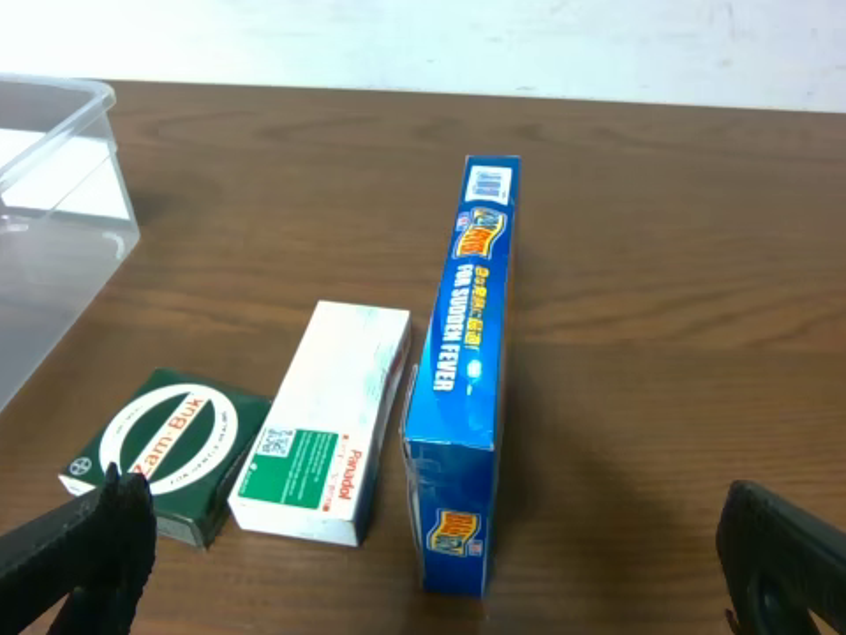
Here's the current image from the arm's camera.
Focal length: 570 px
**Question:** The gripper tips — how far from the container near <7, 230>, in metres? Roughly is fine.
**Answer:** 0.27

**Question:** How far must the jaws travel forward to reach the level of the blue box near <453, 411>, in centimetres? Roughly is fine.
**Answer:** 7

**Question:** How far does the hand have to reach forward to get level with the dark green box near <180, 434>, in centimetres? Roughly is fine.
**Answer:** 13

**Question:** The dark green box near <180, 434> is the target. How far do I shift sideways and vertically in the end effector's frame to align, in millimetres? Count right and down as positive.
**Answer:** (-110, 77)

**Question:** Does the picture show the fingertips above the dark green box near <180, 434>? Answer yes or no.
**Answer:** no

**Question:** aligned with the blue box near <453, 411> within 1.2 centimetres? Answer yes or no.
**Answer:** no

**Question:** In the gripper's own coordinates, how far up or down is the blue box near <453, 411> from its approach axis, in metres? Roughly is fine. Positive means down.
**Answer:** 0.02

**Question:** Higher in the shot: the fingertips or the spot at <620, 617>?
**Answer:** the fingertips

